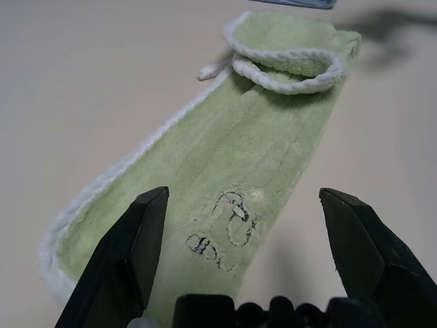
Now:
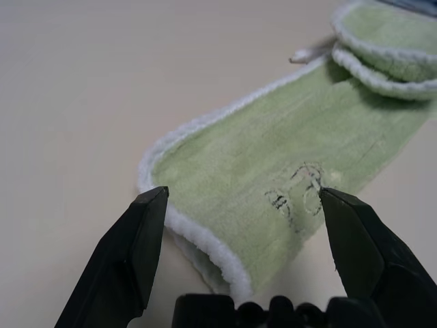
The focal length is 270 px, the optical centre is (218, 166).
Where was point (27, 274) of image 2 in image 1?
out of view
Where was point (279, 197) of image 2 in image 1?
[201, 239]
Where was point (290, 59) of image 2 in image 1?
[198, 77]
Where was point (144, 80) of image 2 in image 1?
[45, 140]
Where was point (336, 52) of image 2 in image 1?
[236, 63]
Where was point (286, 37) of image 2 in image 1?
[190, 55]
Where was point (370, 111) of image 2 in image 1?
[281, 112]
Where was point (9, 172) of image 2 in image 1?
out of view
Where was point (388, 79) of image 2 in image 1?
[289, 78]
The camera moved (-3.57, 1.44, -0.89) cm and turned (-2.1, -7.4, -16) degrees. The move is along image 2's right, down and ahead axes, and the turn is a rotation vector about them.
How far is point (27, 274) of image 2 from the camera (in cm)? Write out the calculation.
In image 1: out of view, so can't triangulate
Estimated depth ≈ 13.9 cm
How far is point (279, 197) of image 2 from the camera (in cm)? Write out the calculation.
In image 1: (201, 239)
Lens distortion: small
Without the rotation = (201, 239) rotated by (2.1, 7.4, 16) degrees = (218, 226)
Parallax in x = 218 - 279 = -61 px
Pixels from centre = 218 - 218 = 0 px
Depth = (focal length * move right - pixels from centre * move ahead) / parallax = (270 * (-3.57) - 0 * (-0.89)) / (-61) = (-963.9 - 0) / (-61) = -963.9 / (-61) = 15.8 cm
